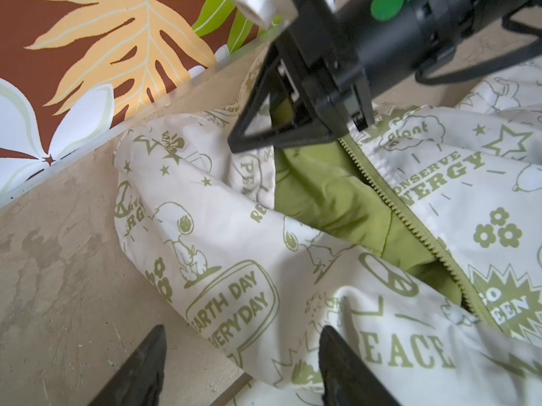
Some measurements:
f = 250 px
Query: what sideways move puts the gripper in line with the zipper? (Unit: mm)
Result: Right: 97 mm.
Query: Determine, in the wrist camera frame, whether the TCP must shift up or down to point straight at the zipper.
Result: Up.
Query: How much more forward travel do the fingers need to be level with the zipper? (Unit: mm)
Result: About 148 mm.
